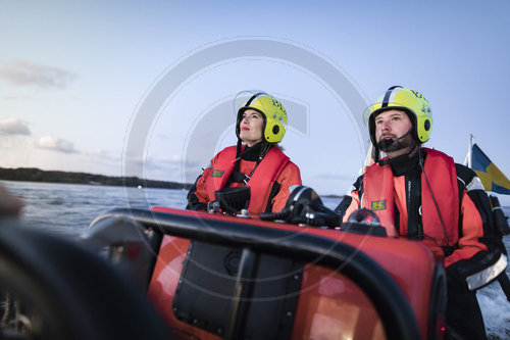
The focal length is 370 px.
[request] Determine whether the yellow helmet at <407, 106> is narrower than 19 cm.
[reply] no
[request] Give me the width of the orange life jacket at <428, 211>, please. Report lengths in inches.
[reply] about 15 in
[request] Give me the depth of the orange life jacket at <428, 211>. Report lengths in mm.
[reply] about 1337 mm
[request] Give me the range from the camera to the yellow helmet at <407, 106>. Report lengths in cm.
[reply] about 151 cm
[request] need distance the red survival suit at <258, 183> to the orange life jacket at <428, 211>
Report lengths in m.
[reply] about 0.78 m
